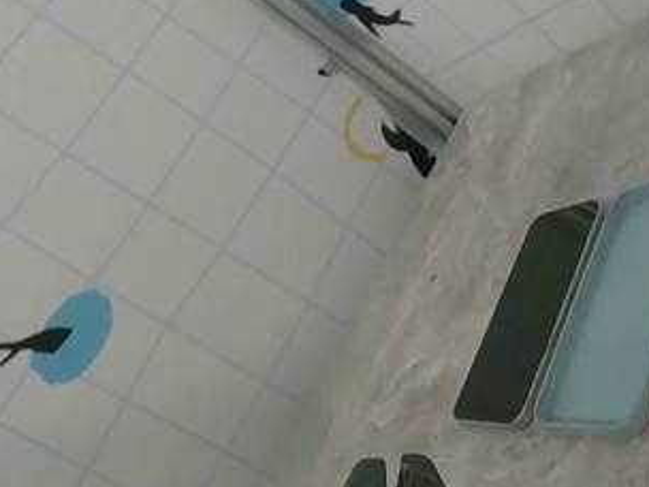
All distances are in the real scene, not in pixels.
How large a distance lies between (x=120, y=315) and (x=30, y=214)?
113 mm

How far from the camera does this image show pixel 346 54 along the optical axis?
828 millimetres

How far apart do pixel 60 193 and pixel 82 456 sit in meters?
0.221

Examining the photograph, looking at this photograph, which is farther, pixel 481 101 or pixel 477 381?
pixel 481 101

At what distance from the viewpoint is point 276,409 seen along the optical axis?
0.784m

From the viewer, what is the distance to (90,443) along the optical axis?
719 mm

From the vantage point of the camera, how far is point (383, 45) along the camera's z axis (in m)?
0.836

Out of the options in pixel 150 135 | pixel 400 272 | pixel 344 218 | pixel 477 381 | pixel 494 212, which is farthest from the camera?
pixel 344 218

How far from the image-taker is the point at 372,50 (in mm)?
835

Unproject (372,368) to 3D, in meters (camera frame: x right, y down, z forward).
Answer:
(0.038, 0.097, 0.656)

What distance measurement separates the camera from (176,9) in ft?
2.585

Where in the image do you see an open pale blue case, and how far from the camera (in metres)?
(624, 302), 0.431 metres

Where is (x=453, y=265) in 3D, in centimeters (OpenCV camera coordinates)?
(9.9, 1.7, 63.4)

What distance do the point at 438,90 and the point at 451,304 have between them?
0.327 meters

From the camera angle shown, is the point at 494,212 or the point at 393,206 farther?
the point at 393,206

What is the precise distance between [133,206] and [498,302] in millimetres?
367

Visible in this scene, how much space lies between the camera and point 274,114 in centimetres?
81.6

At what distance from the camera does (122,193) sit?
0.751 metres
